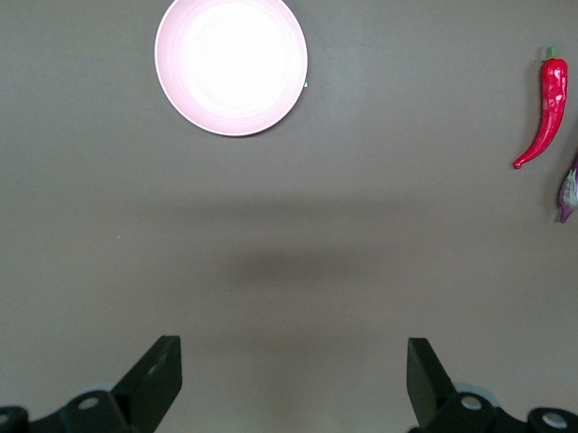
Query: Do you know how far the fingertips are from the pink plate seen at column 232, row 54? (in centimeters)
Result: 44.7
